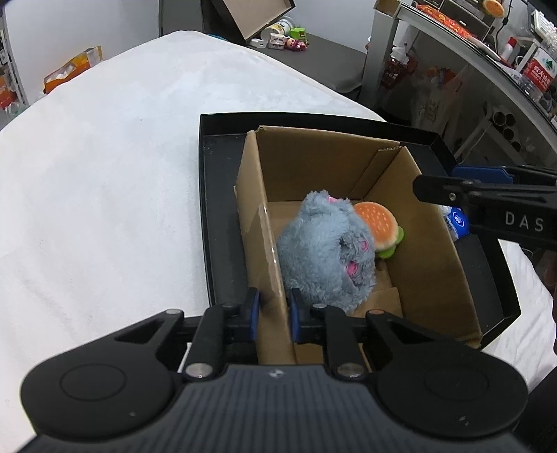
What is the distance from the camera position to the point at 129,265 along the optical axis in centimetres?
21.8

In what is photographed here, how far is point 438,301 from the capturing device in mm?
188

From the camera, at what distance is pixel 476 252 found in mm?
314

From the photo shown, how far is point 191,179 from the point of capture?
28.0 centimetres

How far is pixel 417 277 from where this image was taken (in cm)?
21.6

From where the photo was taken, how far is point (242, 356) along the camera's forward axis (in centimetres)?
19.8

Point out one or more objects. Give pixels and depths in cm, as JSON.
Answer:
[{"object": "white bed cover", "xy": [104, 174], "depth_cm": 26.4}, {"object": "open cardboard box", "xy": [313, 157], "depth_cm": 22.5}, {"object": "blue-and-white packet", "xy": [456, 221], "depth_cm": 30.2}, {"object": "shallow black tray", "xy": [216, 195], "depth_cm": 27.3}, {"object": "small burger plush", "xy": [378, 223], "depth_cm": 23.4}]

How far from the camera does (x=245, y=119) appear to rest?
12.33 inches

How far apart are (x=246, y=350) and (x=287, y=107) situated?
350 mm

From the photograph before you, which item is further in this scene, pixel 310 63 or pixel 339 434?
pixel 310 63

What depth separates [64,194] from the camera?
9.42 inches

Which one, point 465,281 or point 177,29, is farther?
point 177,29

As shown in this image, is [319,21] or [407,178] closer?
[407,178]

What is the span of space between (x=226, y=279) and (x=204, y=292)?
2.3cm

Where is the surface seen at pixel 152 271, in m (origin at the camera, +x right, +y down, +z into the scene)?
(-0.113, 0.037, 0.219)

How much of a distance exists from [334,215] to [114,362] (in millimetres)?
173

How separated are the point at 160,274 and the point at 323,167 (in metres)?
0.18

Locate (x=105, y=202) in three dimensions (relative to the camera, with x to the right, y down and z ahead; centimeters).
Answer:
(-19.0, -3.3, 24.6)
